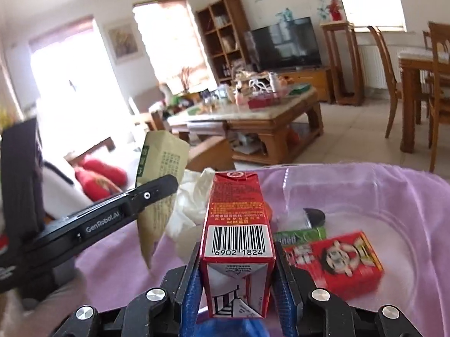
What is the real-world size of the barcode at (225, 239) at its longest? approximately 30 millimetres
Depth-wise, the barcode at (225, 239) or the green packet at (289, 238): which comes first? the barcode
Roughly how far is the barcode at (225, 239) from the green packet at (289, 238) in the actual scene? approximately 129 millimetres
